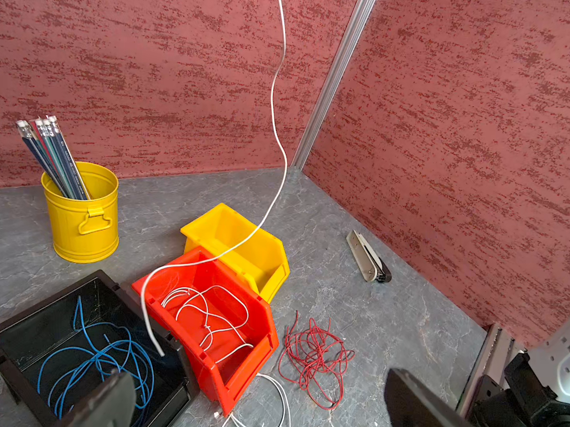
Which do the jaws come closer to, the yellow bin at (82, 221) or the black bin at (17, 344)? Reply in plain English.

Should be the black bin.

